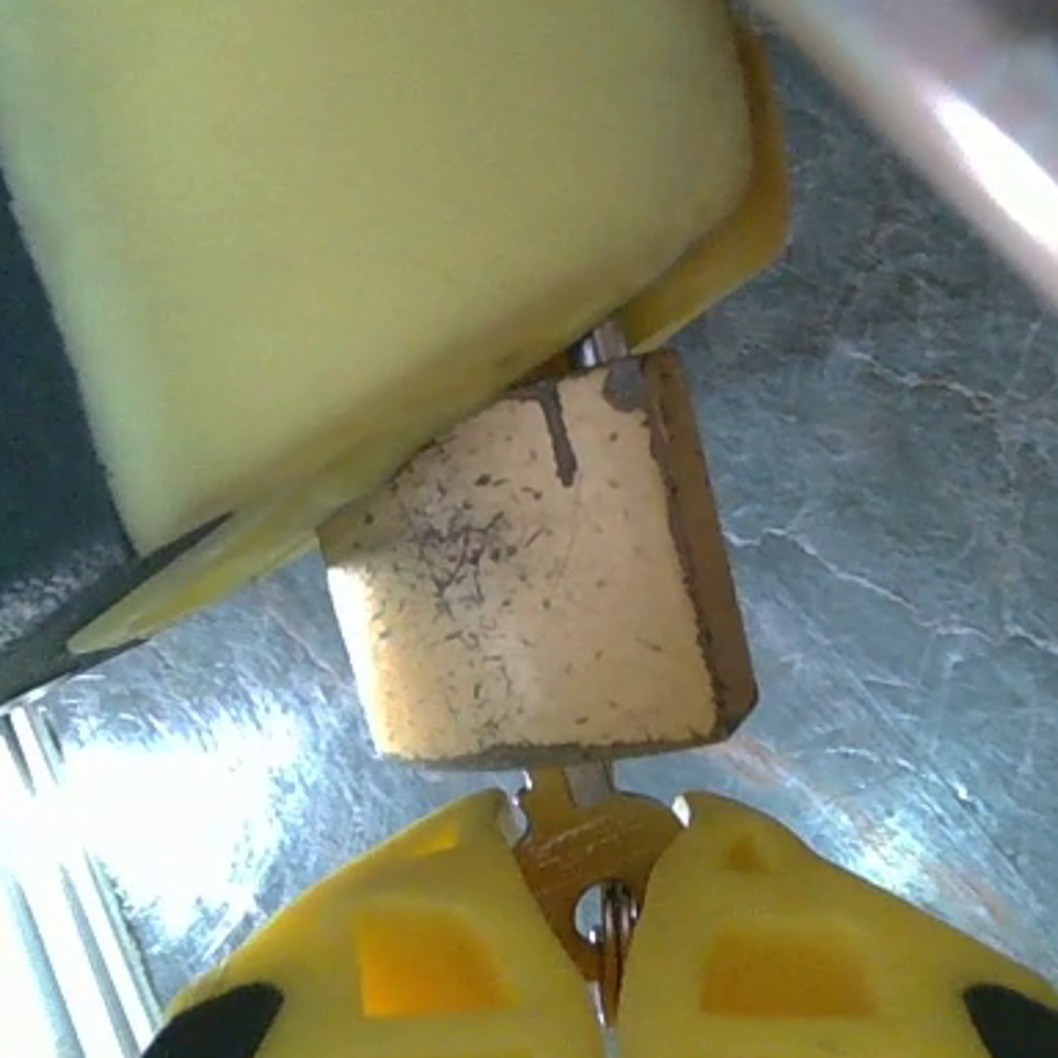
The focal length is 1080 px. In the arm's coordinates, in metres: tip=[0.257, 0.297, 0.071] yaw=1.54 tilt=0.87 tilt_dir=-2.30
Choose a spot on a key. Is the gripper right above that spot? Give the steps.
Key: pixel (585, 847)
Where the gripper would land: (906, 760)
Error right in the picture: about 0.006 m (as if seen from straight overhead; perspective puts the point's pixel left of the landing spot)
Error up in the picture: about 0.005 m (as if seen from straight overhead; perspective puts the point's pixel below the landing spot)
Picture right, in the arm's axes = (cos(yaw), sin(yaw)) = (cos(1.54), sin(1.54)) = (0.031, 1.000)
Picture up, in the arm's axes = (-sin(yaw), cos(yaw)) = (-1.000, 0.031)
Move = error right * picture right + error up * picture up = 0.006 * (0.031, 1.000) + 0.005 * (-1.000, 0.031) = (-0.005, 0.006) m
Target = tip + move = (0.257, 0.297) + (-0.005, 0.006) = (0.252, 0.303) m
Length of the move = sqrt((-0.005)^2 + 0.006^2) = 0.008 m
Lined up (within 0.02 m)? 0.008 < 0.02, so yes
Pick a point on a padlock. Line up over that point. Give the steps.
Padlock: pixel (530, 590)
Where the gripper would land: (906, 760)
Error right in the picture: about 0.011 m (as if seen from straight overhead; perspective puts the point's pixel left of the landing spot)
Error up in the picture: about 0.024 m
Picture right, in the arm's axes = (cos(yaw), sin(yaw)) = (cos(1.54), sin(1.54)) = (0.031, 1.000)
Picture up, in the arm's axes = (-sin(yaw), cos(yaw)) = (-1.000, 0.031)
Move = error right * picture right + error up * picture up = 0.011 * (0.031, 1.000) + 0.024 * (-1.000, 0.031) = (-0.024, 0.012) m
Target = tip + move = (0.257, 0.297) + (-0.024, 0.012) = (0.233, 0.309) m
Length of the move = sqrt((-0.024)^2 + 0.012^2) = 0.027 m
Lined up already (within 0.02 m)? 0.027 >= 0.02, so no
